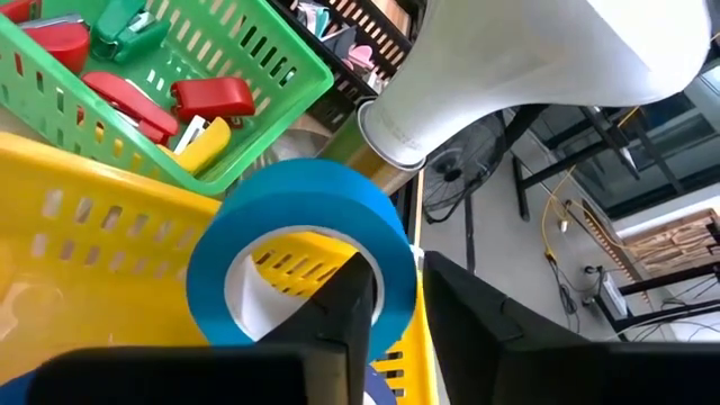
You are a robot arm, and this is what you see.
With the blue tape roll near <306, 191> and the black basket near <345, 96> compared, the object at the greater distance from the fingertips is the black basket.
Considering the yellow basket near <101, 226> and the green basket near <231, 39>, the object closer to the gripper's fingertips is the yellow basket.
